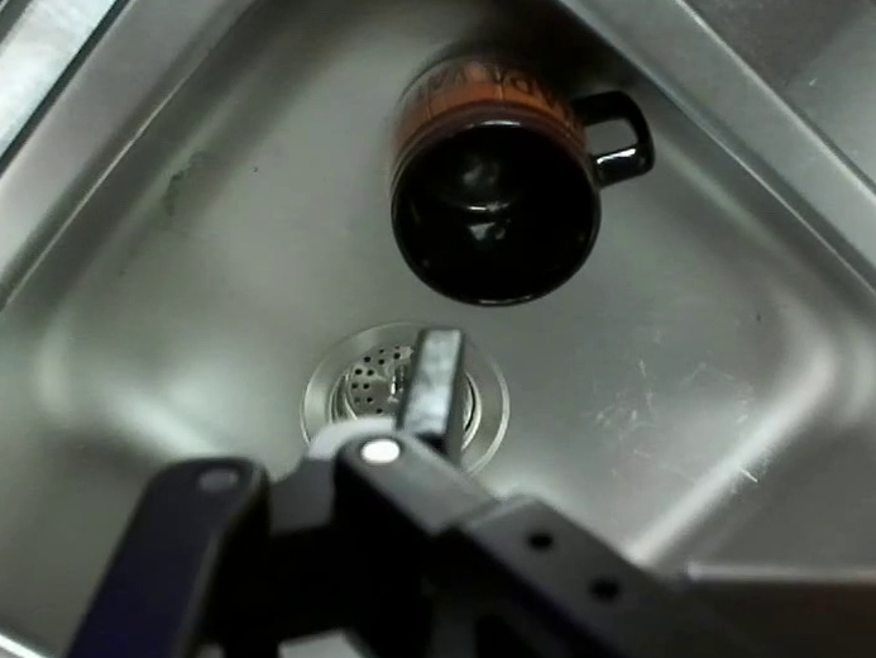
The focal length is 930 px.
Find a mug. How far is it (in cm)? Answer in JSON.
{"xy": [497, 180], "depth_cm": 44.3}
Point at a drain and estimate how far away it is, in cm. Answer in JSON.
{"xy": [363, 372], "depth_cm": 54.2}
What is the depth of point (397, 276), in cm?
52.0
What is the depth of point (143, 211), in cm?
46.7
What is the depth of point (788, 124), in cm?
37.2
